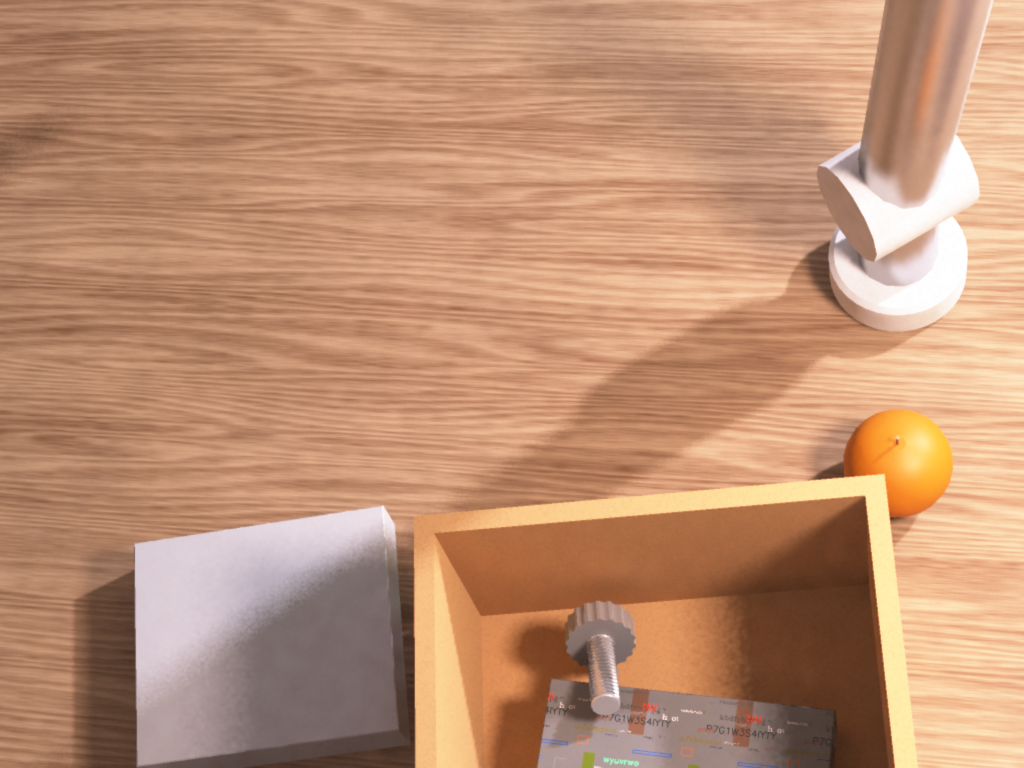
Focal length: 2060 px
Of the box at [269, 643] and pixel [342, 109], the camera is farther from pixel [342, 109].
The distance of the box at [269, 643] from pixel [921, 519] is about 47 centimeters.
The 3D distance between pixel [342, 109] and pixel [607, 625] comes to 52 centimeters.
As the crow flies, pixel [276, 661] to the bolt at [601, 649] is 23 centimeters.
The estimated depth of the bolt at [601, 649] from the camera is 138 centimeters.
The Euclidean distance from pixel [796, 711] to pixel [555, 557] measures 19 centimeters.
